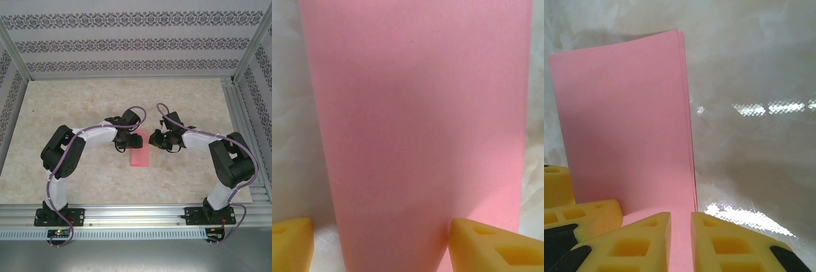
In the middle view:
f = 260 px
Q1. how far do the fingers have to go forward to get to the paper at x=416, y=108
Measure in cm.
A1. 1.7 cm

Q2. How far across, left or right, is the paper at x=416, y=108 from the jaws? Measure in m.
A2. 0.012 m right

